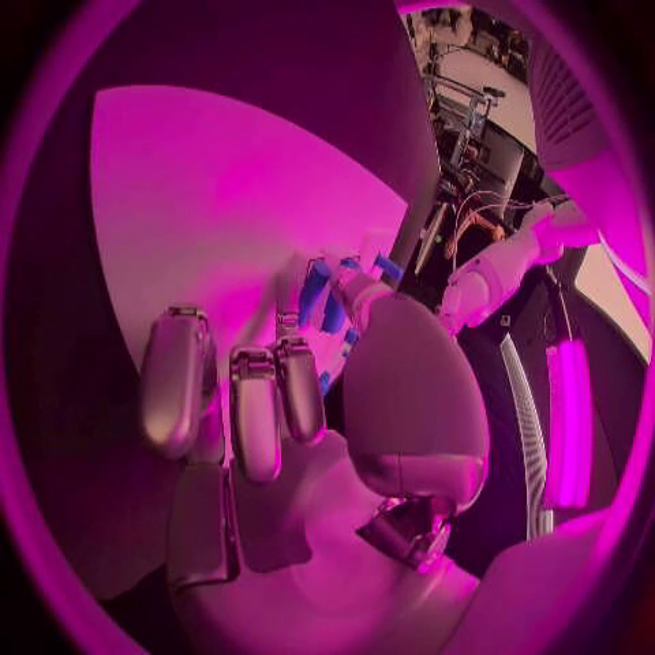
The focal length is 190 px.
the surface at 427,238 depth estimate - 1.389 m
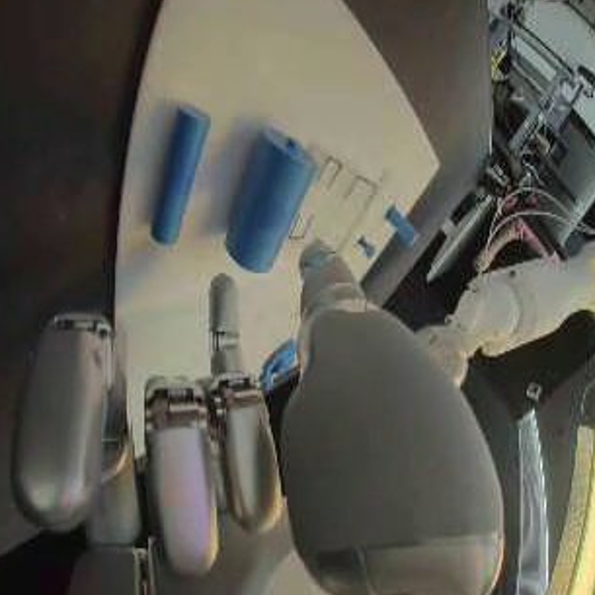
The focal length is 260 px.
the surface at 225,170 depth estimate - 0.130 m
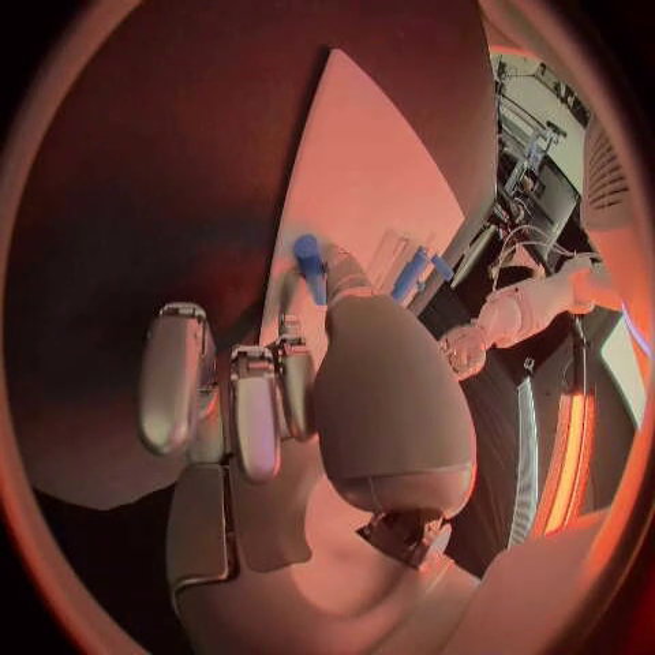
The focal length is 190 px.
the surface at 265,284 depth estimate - 0.112 m
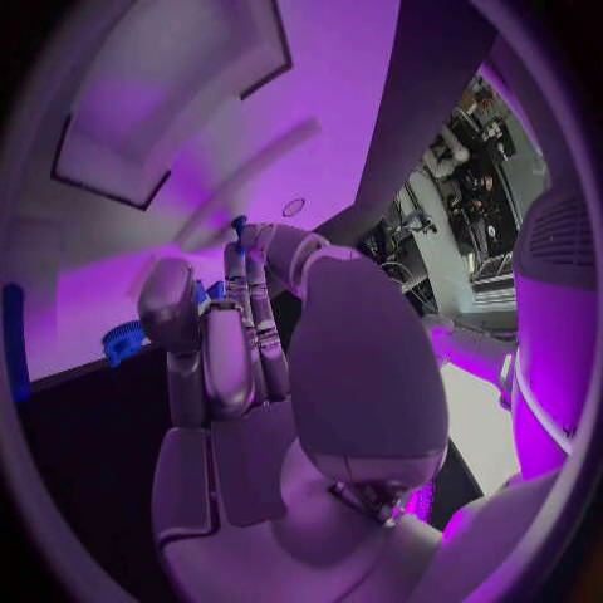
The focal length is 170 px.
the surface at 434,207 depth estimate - 1.944 m
